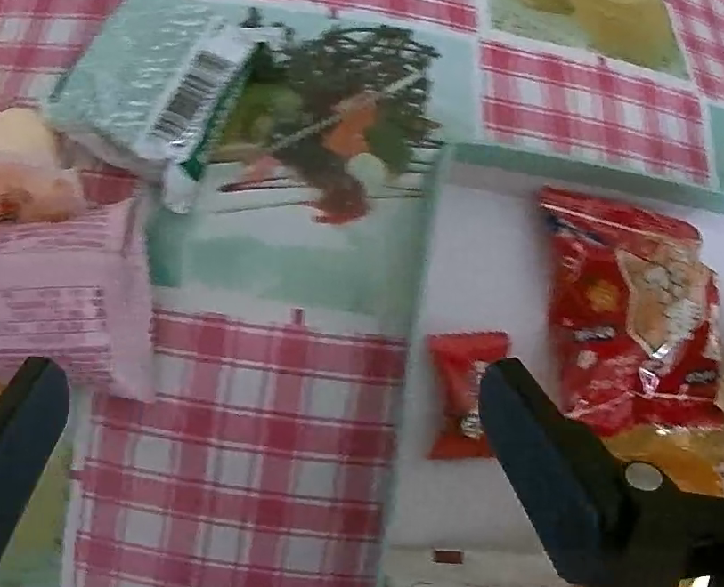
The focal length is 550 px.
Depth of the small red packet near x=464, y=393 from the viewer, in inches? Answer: 6.5 inches
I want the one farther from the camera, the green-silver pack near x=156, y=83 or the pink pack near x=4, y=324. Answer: The green-silver pack
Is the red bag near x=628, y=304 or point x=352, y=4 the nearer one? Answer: The red bag near x=628, y=304
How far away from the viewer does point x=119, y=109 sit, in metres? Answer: 0.151 metres
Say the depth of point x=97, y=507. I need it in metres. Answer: 0.154 metres
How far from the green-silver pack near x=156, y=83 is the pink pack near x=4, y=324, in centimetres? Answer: 8.8 centimetres
